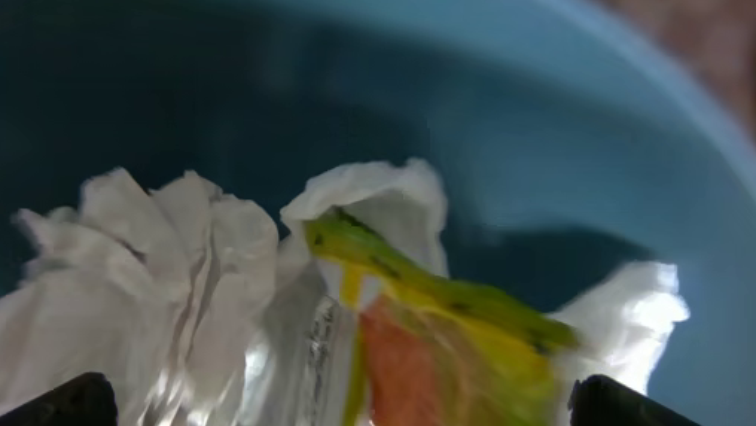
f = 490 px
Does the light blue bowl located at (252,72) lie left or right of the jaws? left
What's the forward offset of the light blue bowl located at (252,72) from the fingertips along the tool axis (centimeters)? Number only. 5.4
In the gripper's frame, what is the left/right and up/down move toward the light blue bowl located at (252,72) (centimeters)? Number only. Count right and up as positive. -2.2, 5.5
